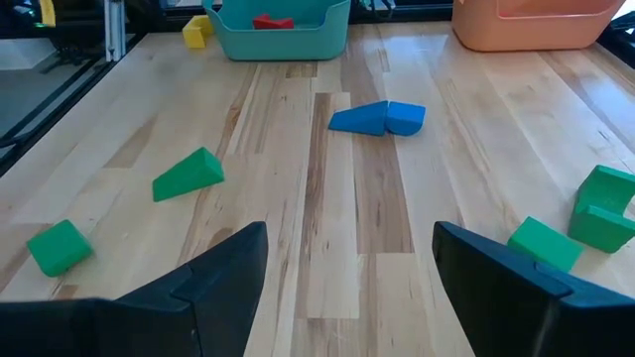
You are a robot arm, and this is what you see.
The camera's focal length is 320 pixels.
<question>According to the camera on the gripper, do we move up or down to point at the small green block at (58, 247)?</question>
<answer>Down.</answer>
<question>What side-to-side motion aligns the claw with the blue block at (404, 114)?</question>
<answer>Right: 2.8 in.</answer>
<question>From the gripper's perspective, how far above or below its aim is the blue block at (404, 114)?</question>
<answer>Up: 0.1 in.</answer>
<question>How far away along the pointing direction is the small green block at (58, 247) from the gripper fingertips?</question>
<answer>4.3 in.</answer>
